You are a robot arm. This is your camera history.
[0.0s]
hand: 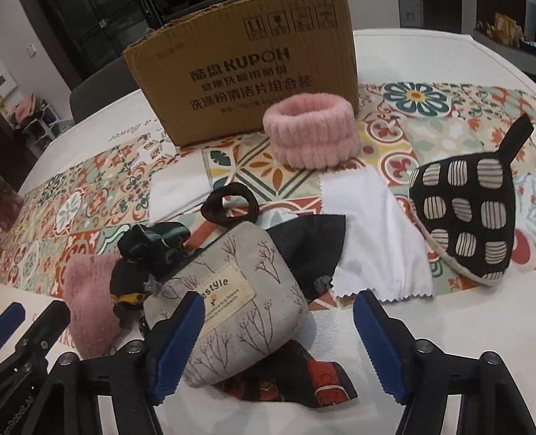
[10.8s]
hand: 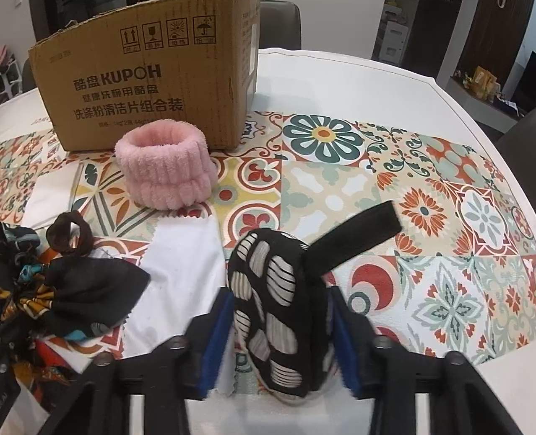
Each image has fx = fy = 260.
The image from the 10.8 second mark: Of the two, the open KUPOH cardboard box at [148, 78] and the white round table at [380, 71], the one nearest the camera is the open KUPOH cardboard box.
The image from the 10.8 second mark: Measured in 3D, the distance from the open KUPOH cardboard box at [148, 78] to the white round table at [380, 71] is 46.0 cm.
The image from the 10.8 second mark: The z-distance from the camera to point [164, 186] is 17.8 cm.
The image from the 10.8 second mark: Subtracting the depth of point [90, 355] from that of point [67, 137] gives 9.7 cm.
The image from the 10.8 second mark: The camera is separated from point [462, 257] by 17.9 cm.
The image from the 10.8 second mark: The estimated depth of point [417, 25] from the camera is 208.3 cm.
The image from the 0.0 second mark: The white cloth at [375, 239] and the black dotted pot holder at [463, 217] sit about 6.5 cm from each other.
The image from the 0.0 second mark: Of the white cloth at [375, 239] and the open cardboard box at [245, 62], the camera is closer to the white cloth.
